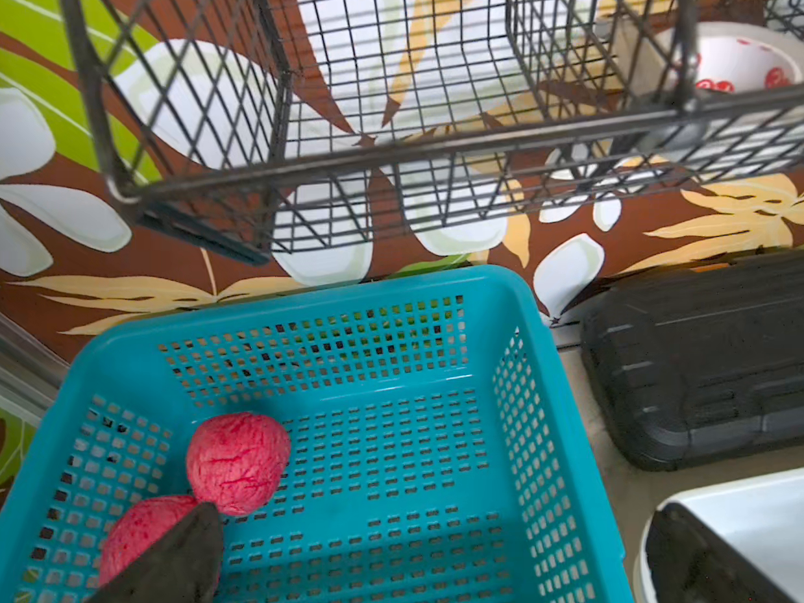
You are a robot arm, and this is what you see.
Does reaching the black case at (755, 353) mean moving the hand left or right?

right

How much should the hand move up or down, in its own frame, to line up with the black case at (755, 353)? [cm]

down by 10.6

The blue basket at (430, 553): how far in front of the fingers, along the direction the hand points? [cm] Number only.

13.9

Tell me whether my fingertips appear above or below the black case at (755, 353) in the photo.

below

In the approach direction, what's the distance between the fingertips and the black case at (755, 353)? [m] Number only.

0.209

